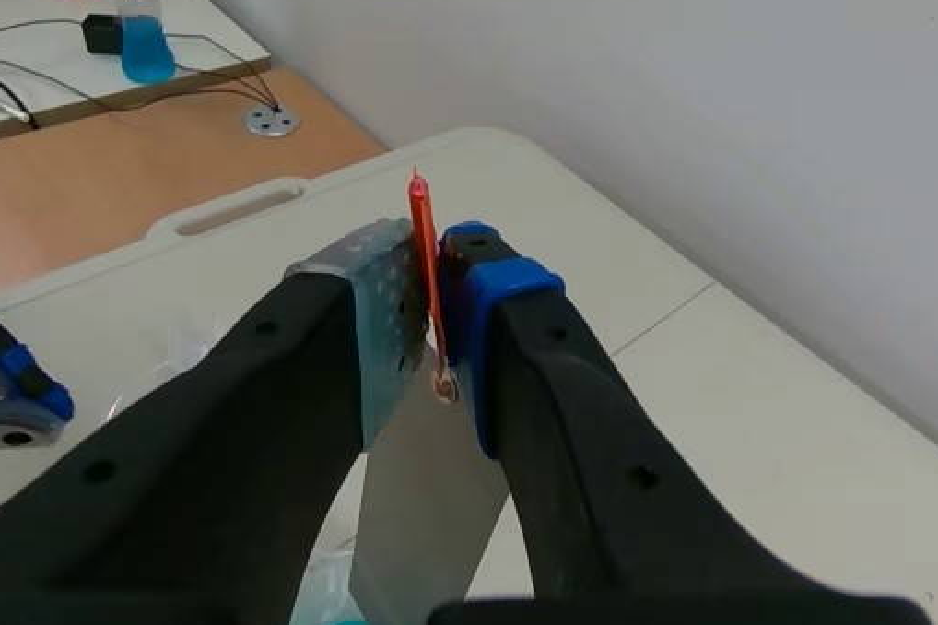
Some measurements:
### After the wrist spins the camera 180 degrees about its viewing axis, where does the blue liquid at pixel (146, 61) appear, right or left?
Right

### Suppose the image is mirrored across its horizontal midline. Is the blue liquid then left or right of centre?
Left

